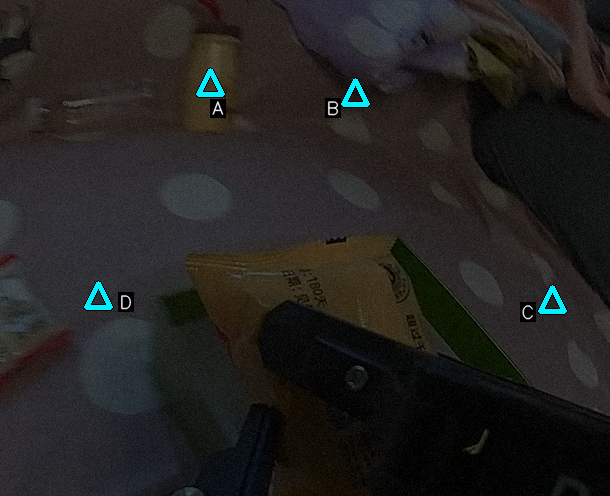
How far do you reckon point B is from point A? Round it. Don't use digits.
Twenty-four centimetres

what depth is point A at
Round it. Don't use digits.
Forty-nine centimetres

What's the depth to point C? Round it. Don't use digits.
Fifty-four centimetres

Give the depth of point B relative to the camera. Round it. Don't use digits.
Sixty-three centimetres

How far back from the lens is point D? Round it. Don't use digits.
Twenty-nine centimetres

